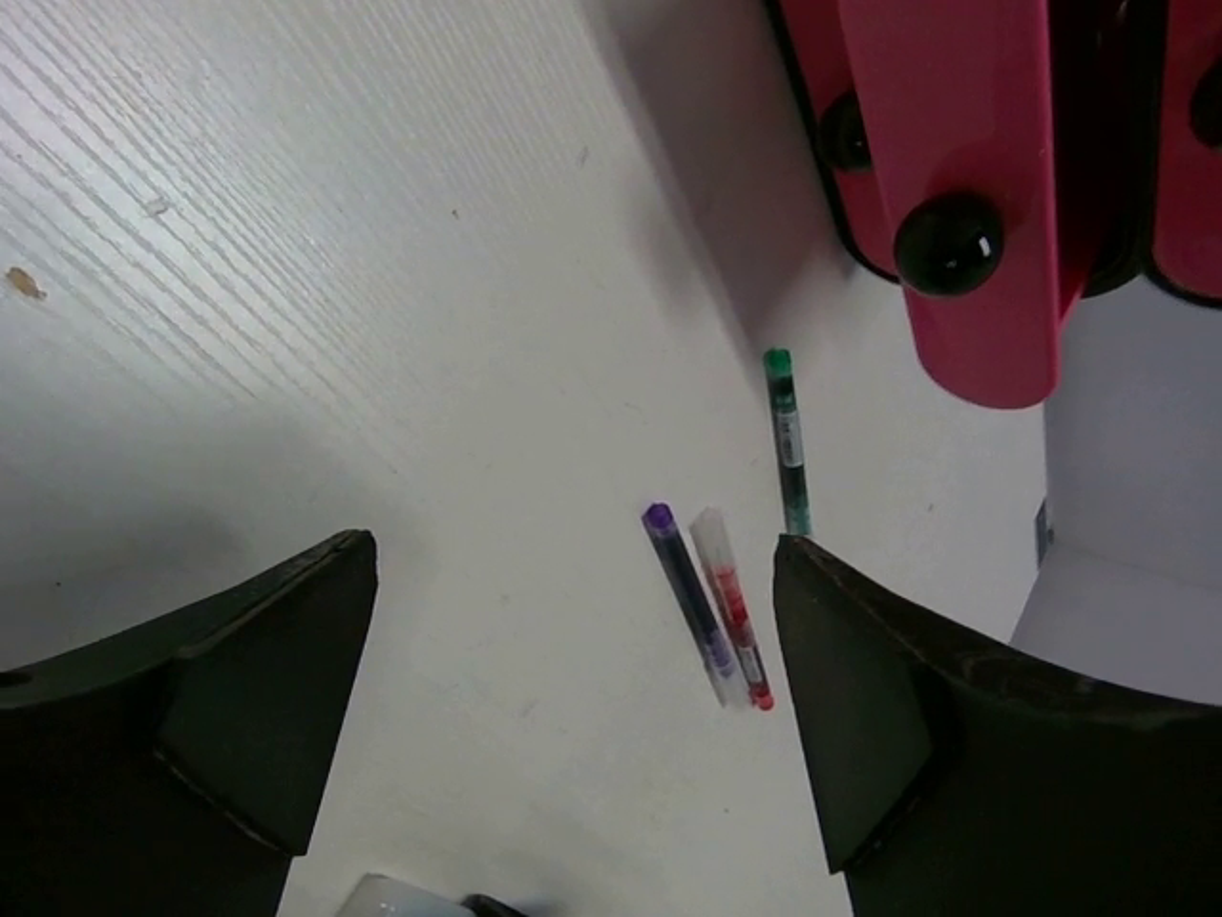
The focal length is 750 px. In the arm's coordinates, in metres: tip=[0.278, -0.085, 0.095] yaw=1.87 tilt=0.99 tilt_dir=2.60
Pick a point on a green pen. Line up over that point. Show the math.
Green pen: pixel (789, 440)
Spot straight below the gripper: (350, 469)
Offset right in the image: about 0.215 m
Offset up in the image: about -0.033 m (as if seen from straight overhead; perspective puts the point's pixel above the landing spot)
Image right, in the arm's axes = (cos(yaw), sin(yaw)) = (cos(1.87), sin(1.87)) = (-0.295, 0.956)
Image up, in the arm's axes = (-sin(yaw), cos(yaw)) = (-0.956, -0.295)
Move = offset right * image right + offset up * image up = 0.215 * (-0.295, 0.956) + (-0.033) * (-0.956, -0.295) = (-0.032, 0.215) m
New position = tip + move = (0.278, -0.085) + (-0.032, 0.215) = (0.246, 0.130) m
Distance to move = sqrt((-0.032)^2 + 0.215^2) = 0.217 m
Lined up already (within 0.02 m)? 0.217 >= 0.02, so no
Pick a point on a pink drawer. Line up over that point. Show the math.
Pink drawer: pixel (955, 172)
Spot straight below the gripper: (350, 469)
Offset right in the image: about 0.144 m
Offset up in the image: about 0.078 m
Image right, in the arm's axes = (cos(yaw), sin(yaw)) = (cos(1.87), sin(1.87)) = (-0.295, 0.956)
Image up, in the arm's axes = (-sin(yaw), cos(yaw)) = (-0.956, -0.295)
Move = offset right * image right + offset up * image up = 0.144 * (-0.295, 0.956) + 0.078 * (-0.956, -0.295) = (-0.117, 0.115) m
New position = tip + move = (0.278, -0.085) + (-0.117, 0.115) = (0.161, 0.030) m
Distance to move = sqrt((-0.117)^2 + 0.115^2) = 0.164 m
Lined up already (within 0.02 m)? 0.164 >= 0.02, so no
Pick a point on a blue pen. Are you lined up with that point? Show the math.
Blue pen: pixel (690, 600)
Spot straight below the gripper: (350, 469)
Offset right in the image: about 0.148 m
Offset up in the image: about -0.092 m
Image right, in the arm's axes = (cos(yaw), sin(yaw)) = (cos(1.87), sin(1.87)) = (-0.295, 0.956)
Image up, in the arm's axes = (-sin(yaw), cos(yaw)) = (-0.956, -0.295)
Move = offset right * image right + offset up * image up = 0.148 * (-0.295, 0.956) + (-0.092) * (-0.956, -0.295) = (0.044, 0.169) m
New position = tip + move = (0.278, -0.085) + (0.044, 0.169) = (0.322, 0.084) m
Distance to move = sqrt(0.044^2 + 0.169^2) = 0.175 m
Lined up (within 0.02 m)? 0.175 >= 0.02, so no
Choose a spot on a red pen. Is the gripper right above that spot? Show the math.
Red pen: pixel (732, 612)
Spot straight below the gripper: (350, 469)
Offset right in the image: about 0.181 m
Offset up in the image: about -0.110 m
Image right, in the arm's axes = (cos(yaw), sin(yaw)) = (cos(1.87), sin(1.87)) = (-0.295, 0.956)
Image up, in the arm's axes = (-sin(yaw), cos(yaw)) = (-0.956, -0.295)
Move = offset right * image right + offset up * image up = 0.181 * (-0.295, 0.956) + (-0.110) * (-0.956, -0.295) = (0.052, 0.205) m
New position = tip + move = (0.278, -0.085) + (0.052, 0.205) = (0.330, 0.120) m
Distance to move = sqrt(0.052^2 + 0.205^2) = 0.211 m
Lined up (within 0.02 m)? 0.211 >= 0.02, so no
